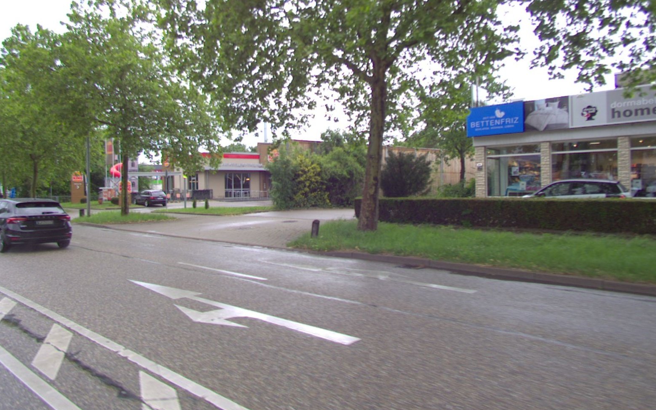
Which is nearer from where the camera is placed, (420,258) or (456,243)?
(420,258)

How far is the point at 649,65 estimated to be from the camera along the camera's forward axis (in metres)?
11.7

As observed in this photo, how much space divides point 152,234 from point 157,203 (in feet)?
69.1

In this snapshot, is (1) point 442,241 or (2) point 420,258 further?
(1) point 442,241

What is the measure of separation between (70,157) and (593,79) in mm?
34382

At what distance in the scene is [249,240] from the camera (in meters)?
13.9

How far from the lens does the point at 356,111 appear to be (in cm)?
1781

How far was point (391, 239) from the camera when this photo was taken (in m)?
11.2

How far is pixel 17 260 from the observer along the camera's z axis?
9574mm

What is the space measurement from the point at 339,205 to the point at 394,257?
2073cm

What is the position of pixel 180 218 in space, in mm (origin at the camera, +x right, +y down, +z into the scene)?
(-8528, 795, 23832)

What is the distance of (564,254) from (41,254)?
12255 millimetres

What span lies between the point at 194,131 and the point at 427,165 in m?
12.6

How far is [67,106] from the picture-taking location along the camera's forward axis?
17.2 metres

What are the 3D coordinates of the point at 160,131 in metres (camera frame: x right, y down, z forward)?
(-8.43, -3.58, 20.52)

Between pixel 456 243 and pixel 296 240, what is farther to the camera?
pixel 296 240

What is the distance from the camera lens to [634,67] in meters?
11.7

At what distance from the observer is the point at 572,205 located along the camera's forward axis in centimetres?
1278

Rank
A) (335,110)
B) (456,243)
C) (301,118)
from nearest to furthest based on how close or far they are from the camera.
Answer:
(456,243) < (335,110) < (301,118)

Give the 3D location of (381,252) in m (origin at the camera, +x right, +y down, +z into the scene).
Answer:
(1.24, 1.08, 10.08)

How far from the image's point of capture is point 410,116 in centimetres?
1793

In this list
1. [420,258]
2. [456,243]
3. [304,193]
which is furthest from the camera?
[304,193]

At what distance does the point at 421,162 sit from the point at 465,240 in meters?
7.50
